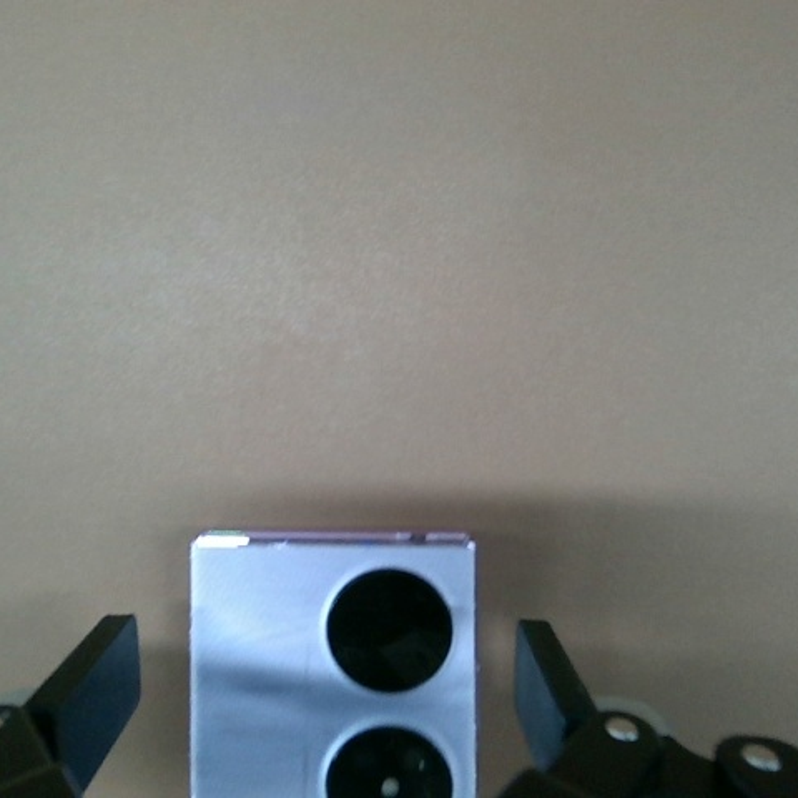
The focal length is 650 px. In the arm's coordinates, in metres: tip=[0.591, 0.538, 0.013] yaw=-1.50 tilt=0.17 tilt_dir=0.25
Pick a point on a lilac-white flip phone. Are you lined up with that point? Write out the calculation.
Lilac-white flip phone: pixel (256, 667)
Spot straight below the gripper: (332, 635)
Gap right in the picture ~ -0.017 m
Gap up in the picture ~ -0.003 m
Picture right, in the arm's axes = (cos(yaw), sin(yaw)) = (cos(-1.50), sin(-1.50)) = (0.071, -0.997)
Picture up, in the arm's axes = (-sin(yaw), cos(yaw)) = (0.997, 0.071)
Move = gap right * picture right + gap up * picture up = -0.017 * (0.071, -0.997) + (-0.003) * (0.997, 0.071) = (-0.004, 0.017) m
Target = tip + move = (0.591, 0.538) + (-0.004, 0.017) = (0.587, 0.555) m
Distance to move = sqrt((-0.004)**2 + 0.017**2) = 0.017 m
Lined up (within 0.02 m)? 0.017 < 0.02, so yes
